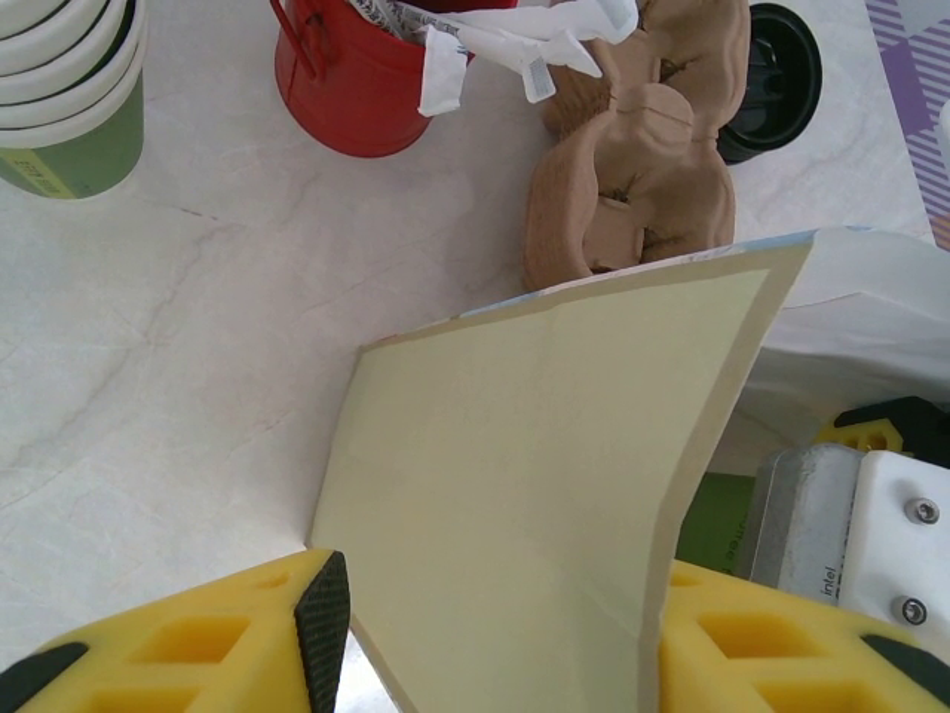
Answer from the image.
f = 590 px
Which side of the fingers is the grey module @ (803,536) on, and how far over?
A. 0.070 metres right B. 0.070 metres left
Answer: A.
